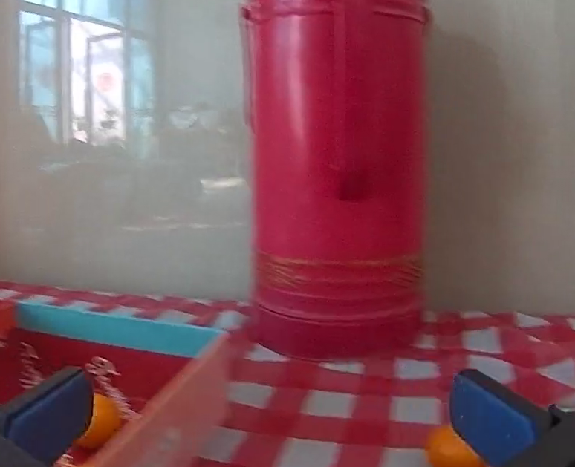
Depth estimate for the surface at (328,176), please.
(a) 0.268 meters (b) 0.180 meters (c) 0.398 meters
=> c
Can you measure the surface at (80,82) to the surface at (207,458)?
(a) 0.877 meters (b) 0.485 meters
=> b
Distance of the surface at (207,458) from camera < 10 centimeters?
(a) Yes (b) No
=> b
